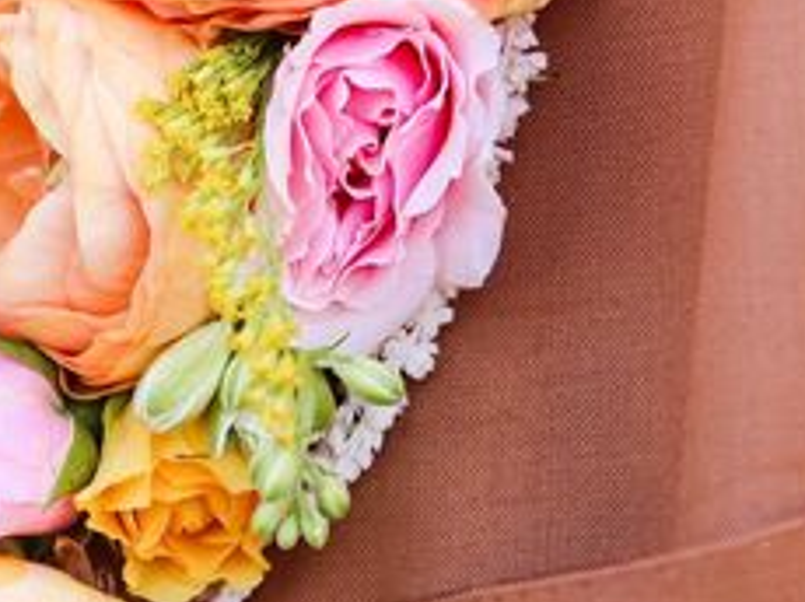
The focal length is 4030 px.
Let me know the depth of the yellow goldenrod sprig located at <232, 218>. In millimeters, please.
Somewhere near 475 mm.
